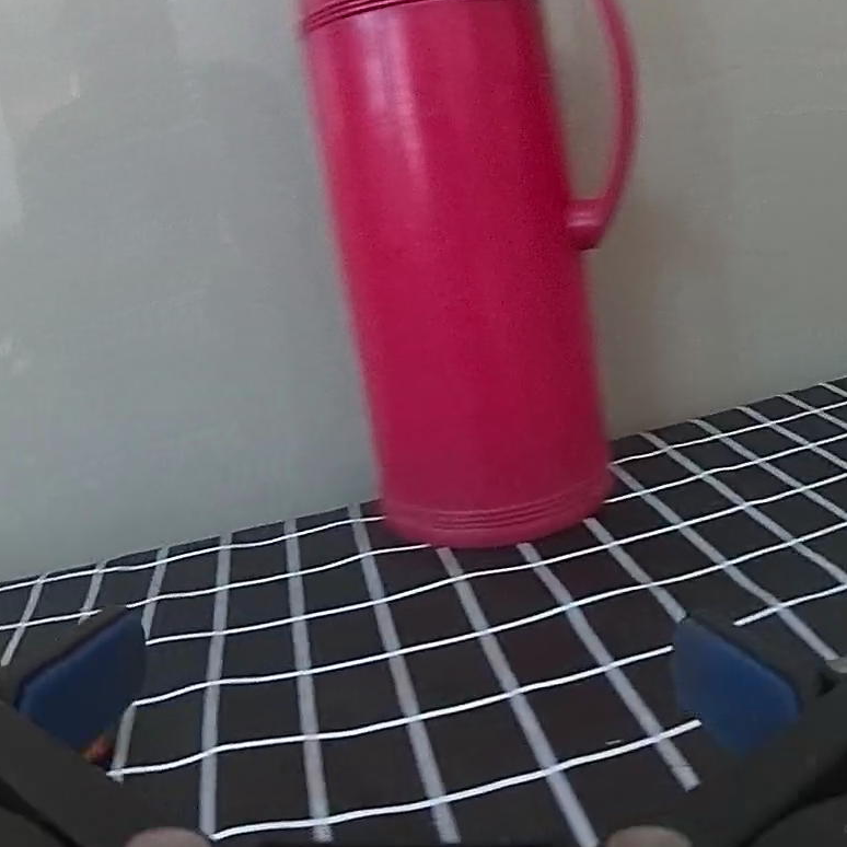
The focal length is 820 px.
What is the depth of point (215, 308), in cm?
48.0
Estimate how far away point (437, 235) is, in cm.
38.3
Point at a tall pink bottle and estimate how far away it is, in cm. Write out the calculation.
Location: (463, 230)
Endpoints: (330, 200), (631, 147)
Apparent span = √((631 − 330)² + (200 − 147)²) = 306 px
Actual span ≈ 15.4 cm
Depth = focal length × actual span ÷ apparent span = 820 × 15.4 ÷ 306 = 41.3 cm
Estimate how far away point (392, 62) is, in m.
0.360
